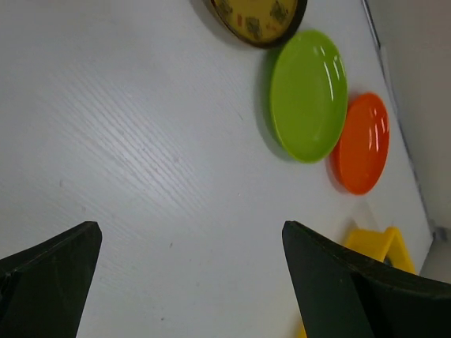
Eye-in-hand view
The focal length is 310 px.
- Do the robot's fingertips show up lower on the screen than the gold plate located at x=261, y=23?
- Yes.
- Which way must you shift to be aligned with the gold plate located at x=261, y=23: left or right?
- Right.
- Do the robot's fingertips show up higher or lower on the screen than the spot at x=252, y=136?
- Lower.
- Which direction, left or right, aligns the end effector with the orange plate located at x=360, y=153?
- Right.
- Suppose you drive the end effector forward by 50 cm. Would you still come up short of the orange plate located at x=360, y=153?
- No.
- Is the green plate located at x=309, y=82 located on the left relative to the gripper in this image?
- No.
